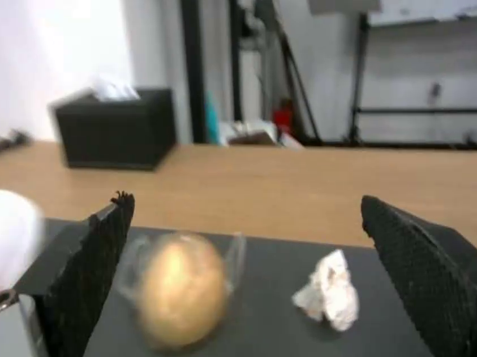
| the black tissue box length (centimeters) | 22.0 |
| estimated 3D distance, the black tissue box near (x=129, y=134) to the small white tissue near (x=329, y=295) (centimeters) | 41.0 |
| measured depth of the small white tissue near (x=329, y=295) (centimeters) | 22.9 |
